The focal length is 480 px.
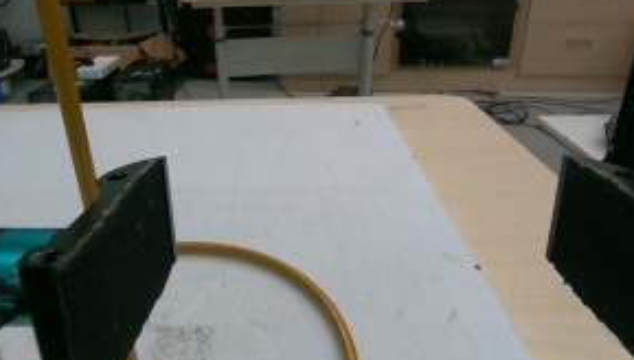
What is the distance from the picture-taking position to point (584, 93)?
2682mm

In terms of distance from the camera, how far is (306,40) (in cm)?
192.5

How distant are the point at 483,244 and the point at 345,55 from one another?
5.901ft

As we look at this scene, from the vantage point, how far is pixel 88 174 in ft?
0.418

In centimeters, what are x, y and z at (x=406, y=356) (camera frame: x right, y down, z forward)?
(3.4, 6.6, 18.2)

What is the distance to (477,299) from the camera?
20.9 centimetres

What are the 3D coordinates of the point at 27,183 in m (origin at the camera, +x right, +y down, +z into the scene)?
(-0.193, 0.002, 0.313)

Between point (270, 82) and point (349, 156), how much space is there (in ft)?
8.367

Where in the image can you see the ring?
[334, 315]

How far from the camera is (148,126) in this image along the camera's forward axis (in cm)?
40.5

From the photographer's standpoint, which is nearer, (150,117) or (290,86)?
(150,117)

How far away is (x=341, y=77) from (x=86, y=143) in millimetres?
2624

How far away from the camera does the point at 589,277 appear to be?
0.094 m

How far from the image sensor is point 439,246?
0.245m

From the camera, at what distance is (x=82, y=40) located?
2.615 m

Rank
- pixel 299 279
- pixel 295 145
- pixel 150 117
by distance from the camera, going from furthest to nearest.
pixel 150 117 → pixel 295 145 → pixel 299 279

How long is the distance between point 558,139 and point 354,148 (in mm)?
1992

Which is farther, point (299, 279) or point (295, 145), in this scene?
point (295, 145)
